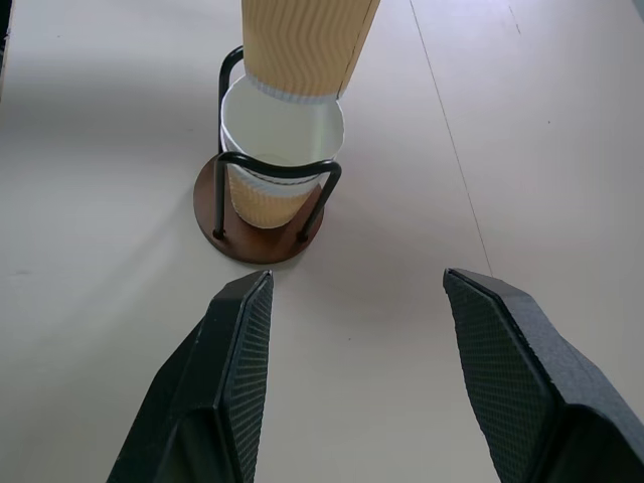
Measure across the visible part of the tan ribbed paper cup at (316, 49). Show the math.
True span: about 5.3 cm
Edges: (244, 49), (361, 49)
Span in pixels = 361 - 244 = 117 px
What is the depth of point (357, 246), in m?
0.332
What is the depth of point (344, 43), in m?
0.163
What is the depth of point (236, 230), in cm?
30.2
